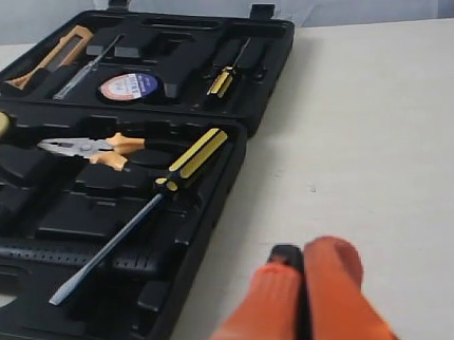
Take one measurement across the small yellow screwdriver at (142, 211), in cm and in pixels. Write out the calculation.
Real span ≈ 17.8 cm
Opposite edges: (51, 303), (223, 132)
Apparent span = √((223 - 51)² + (303 - 132)²) = 243 px
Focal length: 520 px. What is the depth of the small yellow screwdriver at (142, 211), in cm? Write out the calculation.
Depth = focal length × real span / apparent span = 520 × 17.8 / 243 = 38.1 cm
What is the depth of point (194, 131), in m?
0.450
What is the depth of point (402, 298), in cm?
33.2
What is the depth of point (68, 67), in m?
0.565
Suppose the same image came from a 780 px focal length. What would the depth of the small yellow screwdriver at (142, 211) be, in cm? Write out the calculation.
Depth = focal length × real span / apparent span = 780 × 17.8 / 243 = 57.1 cm
